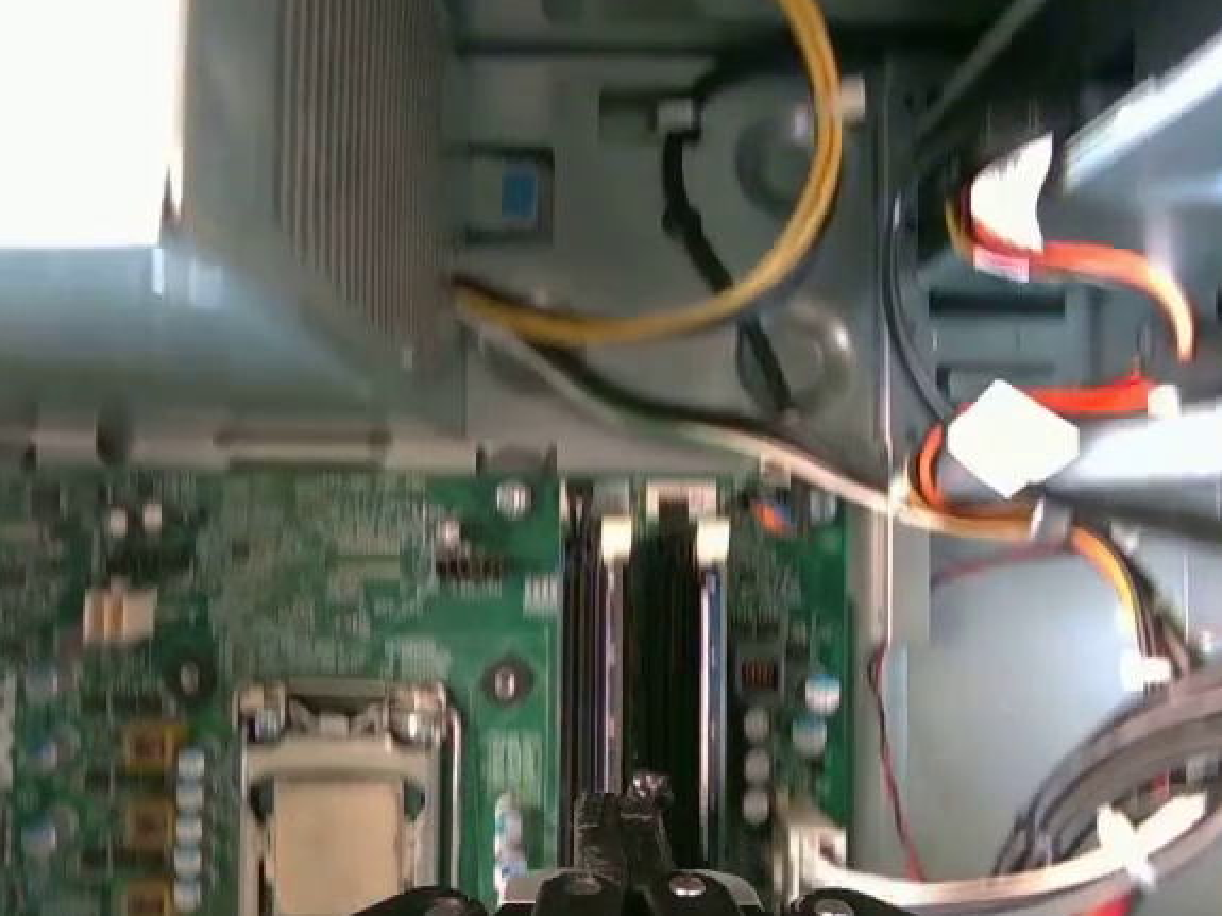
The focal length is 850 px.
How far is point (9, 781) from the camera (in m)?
0.20
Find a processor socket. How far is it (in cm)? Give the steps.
Pixel: (338, 817)
Endpoints: (241, 820), (457, 820)
Span in pixels = 457 - 241 = 216 px
Real span ≈ 5.0 cm
Depth = focal length · real span / span in pixels = 850 · 5.0 / 216 = 19.7 cm
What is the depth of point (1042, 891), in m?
0.14
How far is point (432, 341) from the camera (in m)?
0.17
